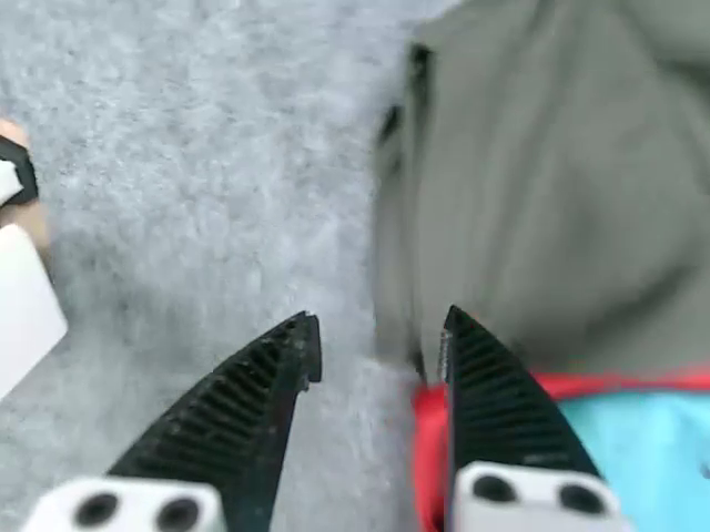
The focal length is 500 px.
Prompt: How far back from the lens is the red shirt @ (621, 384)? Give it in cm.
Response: The red shirt @ (621, 384) has a depth from the camera of 17.7 cm.

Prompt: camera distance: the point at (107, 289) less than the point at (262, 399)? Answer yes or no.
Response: No

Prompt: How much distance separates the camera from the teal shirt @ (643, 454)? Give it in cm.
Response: The teal shirt @ (643, 454) appears at a camera distance of 16.9 cm.

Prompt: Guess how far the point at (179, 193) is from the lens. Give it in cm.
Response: Seen from the camera, the point at (179, 193) lies at a depth of 17.1 cm.

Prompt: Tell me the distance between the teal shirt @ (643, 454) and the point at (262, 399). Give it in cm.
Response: The teal shirt @ (643, 454) and the point at (262, 399) sit about 14.0 cm from each other.

